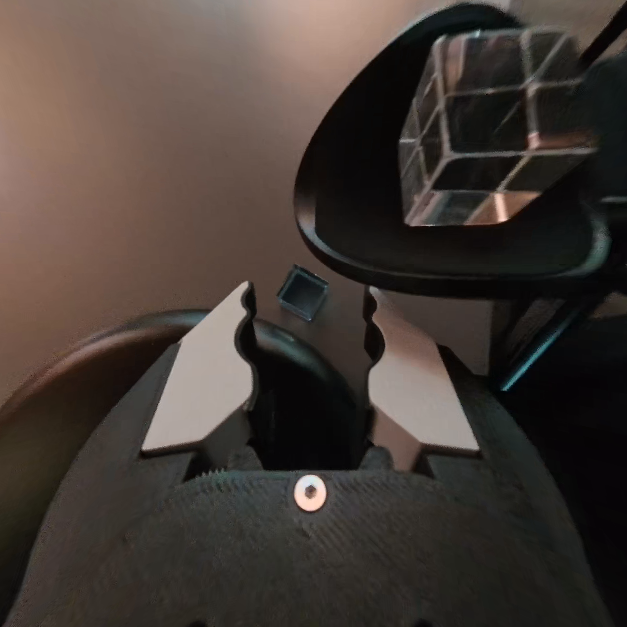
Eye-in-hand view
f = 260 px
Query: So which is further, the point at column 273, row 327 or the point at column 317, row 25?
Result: the point at column 317, row 25
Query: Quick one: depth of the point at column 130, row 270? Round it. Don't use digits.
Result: nineteen centimetres
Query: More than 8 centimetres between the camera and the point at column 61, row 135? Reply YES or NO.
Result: YES
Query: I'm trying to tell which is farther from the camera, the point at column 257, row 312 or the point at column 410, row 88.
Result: the point at column 257, row 312
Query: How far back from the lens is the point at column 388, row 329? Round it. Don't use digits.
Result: ten centimetres
